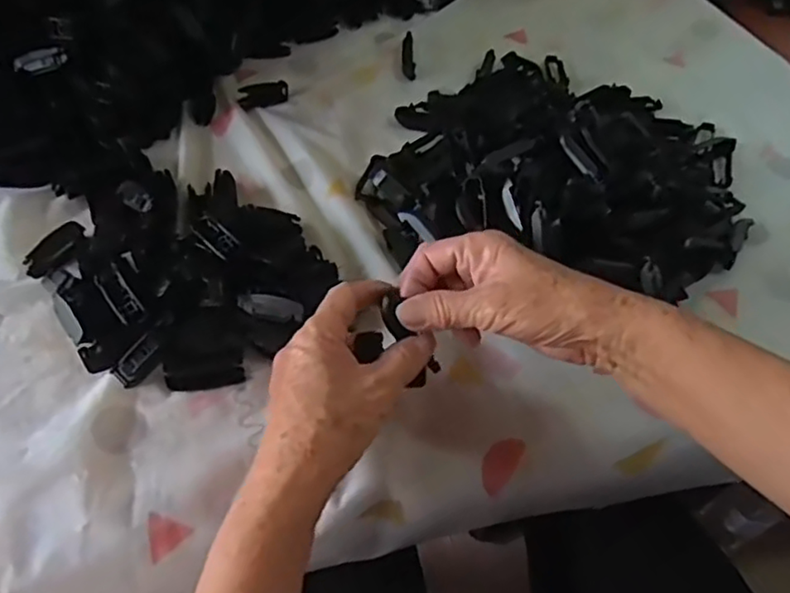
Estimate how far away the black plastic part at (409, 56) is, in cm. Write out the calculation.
Edge pixels: (408, 31), (409, 80)
True size ≈ 5.1 cm
Size in pixels = √((409 - 408)² + (80 - 31)²) = 49 px
Focal length ≈ 640 px
Distance from the camera = focal length × true size / size in pixels = 640 × 5.1 / 49 = 66.6 cm
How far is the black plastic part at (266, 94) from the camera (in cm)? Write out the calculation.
Edge pixels: (237, 100), (288, 90)
True size ≈ 5.0 cm
Size in pixels = √((288 - 237)² + (100 - 90)²) = 52 px
Distance from the camera = focal length × true size / size in pixels = 640 × 5.0 / 52 = 61.5 cm
